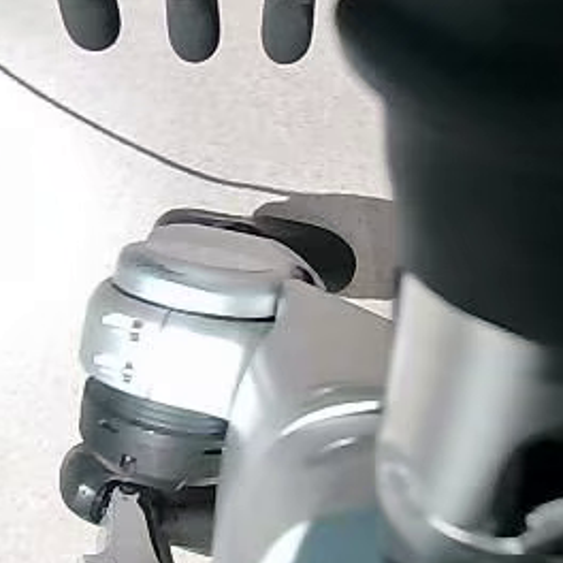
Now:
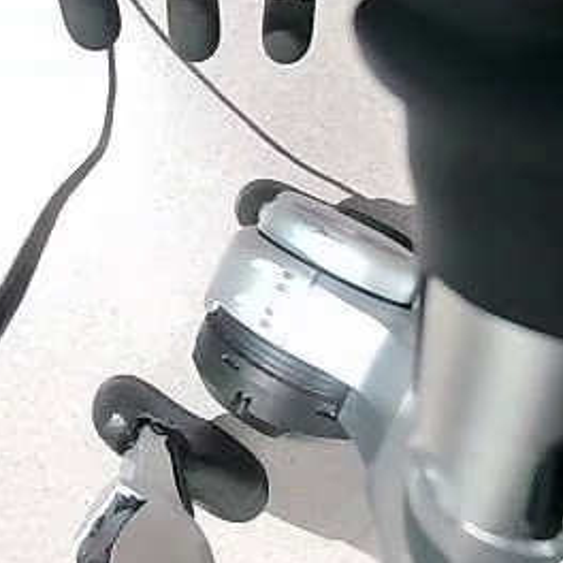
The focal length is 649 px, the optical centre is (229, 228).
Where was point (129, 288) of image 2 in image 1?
[66, 355]
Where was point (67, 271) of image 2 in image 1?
[0, 354]
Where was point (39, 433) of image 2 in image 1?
[13, 524]
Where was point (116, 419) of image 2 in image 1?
[82, 490]
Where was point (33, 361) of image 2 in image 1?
out of view
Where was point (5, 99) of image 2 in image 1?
out of view
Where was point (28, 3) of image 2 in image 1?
out of view
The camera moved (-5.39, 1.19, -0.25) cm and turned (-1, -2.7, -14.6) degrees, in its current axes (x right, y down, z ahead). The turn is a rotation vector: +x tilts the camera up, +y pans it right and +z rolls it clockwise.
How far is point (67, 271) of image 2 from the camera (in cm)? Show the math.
Match in image 1: (0, 354)
Lens distortion: small
Without the rotation = (0, 354) rotated by (1, 2.7, 14.6) degrees = (12, 284)
Shift in x = 12 - 67 = -55 px
Pixels from centre = 12 - 229 = -217 px
Depth = (focal length * move right - pixels from centre * move ahead) / shift = (649 * (-5.39) - (-217) * (-0.25)) / (-55) = (-3498.11 - 54.25) / (-55) = -3552.36 / (-55) = 64.6 cm
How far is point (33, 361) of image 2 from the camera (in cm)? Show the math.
Match in image 1: out of view, so can't triangulate
Estimated depth ≈ 65.6 cm
